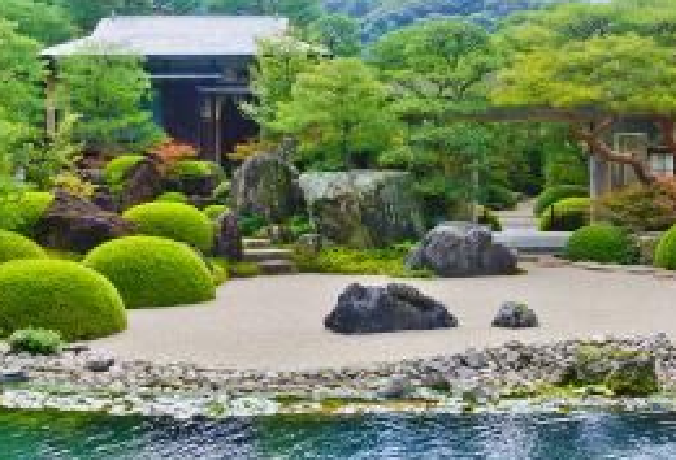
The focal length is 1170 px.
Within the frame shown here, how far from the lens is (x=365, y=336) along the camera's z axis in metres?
15.1

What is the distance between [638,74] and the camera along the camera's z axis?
75.5ft

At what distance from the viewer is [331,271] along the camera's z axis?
22.3 meters

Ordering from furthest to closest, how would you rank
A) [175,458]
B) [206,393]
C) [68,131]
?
[68,131] > [206,393] > [175,458]

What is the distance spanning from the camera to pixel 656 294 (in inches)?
722

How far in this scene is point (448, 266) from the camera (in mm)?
21021

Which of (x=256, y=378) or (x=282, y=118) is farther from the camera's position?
(x=282, y=118)

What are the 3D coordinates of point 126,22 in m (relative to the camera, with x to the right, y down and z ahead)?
(-7.01, -6.91, 38.96)

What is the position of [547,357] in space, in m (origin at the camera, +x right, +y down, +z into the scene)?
(2.39, 1.44, 13.38)

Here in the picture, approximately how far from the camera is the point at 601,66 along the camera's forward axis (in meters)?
23.2

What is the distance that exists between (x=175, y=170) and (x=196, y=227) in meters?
6.63

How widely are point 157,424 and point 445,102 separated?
47.0 ft

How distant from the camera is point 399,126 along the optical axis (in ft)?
80.6

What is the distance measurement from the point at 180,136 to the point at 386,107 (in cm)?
1161

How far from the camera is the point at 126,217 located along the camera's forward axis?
21928mm

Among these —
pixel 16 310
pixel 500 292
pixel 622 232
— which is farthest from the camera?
pixel 622 232

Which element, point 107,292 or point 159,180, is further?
point 159,180

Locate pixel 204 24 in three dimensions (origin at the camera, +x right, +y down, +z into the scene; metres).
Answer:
(-4.27, -6.57, 37.42)

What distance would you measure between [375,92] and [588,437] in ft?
47.6

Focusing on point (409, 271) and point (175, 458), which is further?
point (409, 271)

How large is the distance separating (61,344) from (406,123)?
11.8m

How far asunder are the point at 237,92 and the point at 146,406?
71.9 ft

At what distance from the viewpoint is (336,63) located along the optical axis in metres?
24.4
